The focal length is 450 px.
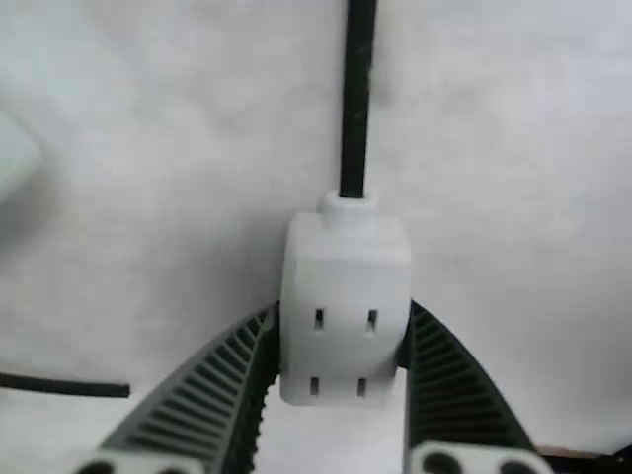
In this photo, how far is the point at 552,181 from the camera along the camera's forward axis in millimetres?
97

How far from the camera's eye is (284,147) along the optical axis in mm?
84

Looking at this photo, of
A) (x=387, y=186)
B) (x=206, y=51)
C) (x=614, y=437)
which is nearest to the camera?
(x=206, y=51)

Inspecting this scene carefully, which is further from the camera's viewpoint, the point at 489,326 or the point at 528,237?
the point at 489,326

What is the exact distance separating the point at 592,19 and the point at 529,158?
2.7 centimetres

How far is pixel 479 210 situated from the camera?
101mm

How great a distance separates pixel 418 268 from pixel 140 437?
0.231 feet

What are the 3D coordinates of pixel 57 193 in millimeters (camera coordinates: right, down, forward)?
(-47, -7, 86)

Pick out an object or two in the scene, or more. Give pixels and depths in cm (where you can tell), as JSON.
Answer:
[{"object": "white outlet socket", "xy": [346, 281]}, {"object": "white table", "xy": [149, 118], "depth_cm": 7.8}]

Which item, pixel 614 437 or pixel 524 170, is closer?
pixel 524 170

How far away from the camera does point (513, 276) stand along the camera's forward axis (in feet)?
0.38

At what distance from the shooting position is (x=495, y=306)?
124 millimetres

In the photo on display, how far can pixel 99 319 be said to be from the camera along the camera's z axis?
10.9 cm

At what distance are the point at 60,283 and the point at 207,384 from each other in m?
0.04

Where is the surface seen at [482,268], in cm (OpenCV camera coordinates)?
(4.4, 0.9, 11.3)

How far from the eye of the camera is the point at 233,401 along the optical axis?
0.09 meters

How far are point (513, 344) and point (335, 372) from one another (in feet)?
0.21

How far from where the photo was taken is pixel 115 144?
0.08 metres
